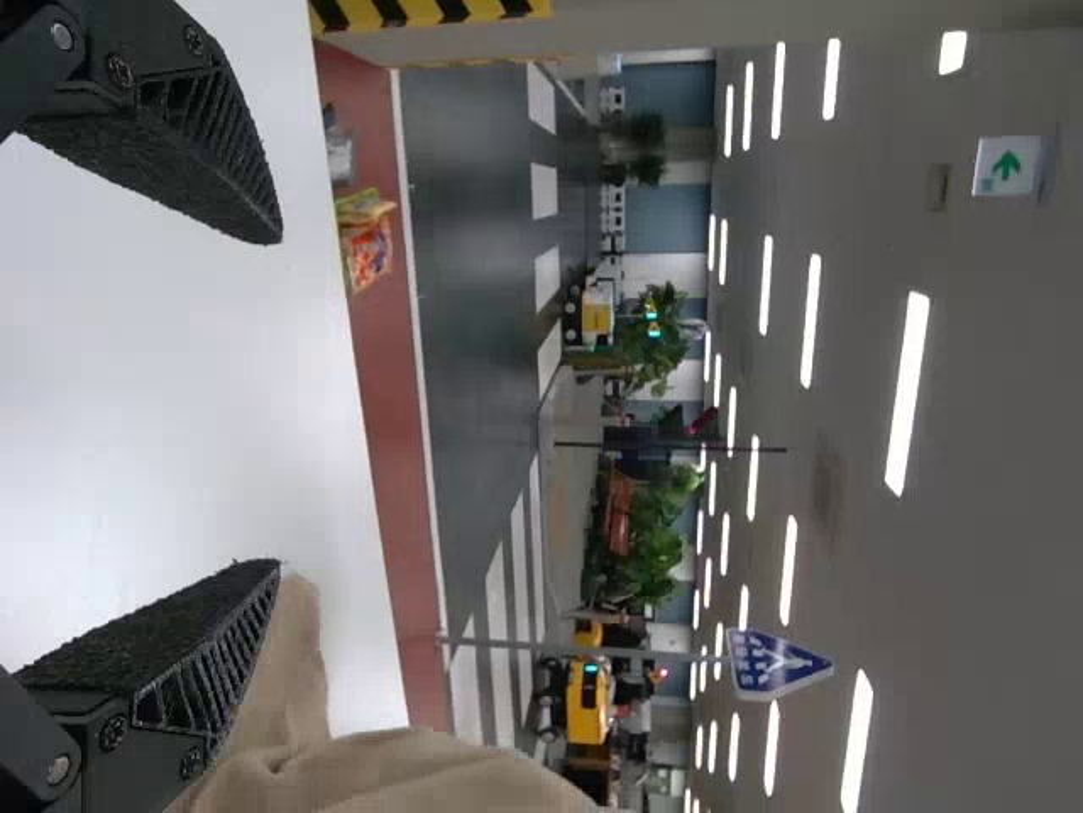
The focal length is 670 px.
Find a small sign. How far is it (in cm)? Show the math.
Location: (769, 668)
Edge pixels: (732, 664), (833, 672)
Apparent span = sqrt((833 - 732)**2 + (672 - 664)**2) = 101 px
Real span ~ 47.1 cm
Distance = focal length * real span / apparent span = 670 * 47.1 / 101 = 312.4 cm
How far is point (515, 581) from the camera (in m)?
5.760
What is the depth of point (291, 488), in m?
0.511
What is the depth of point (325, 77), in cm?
224.3
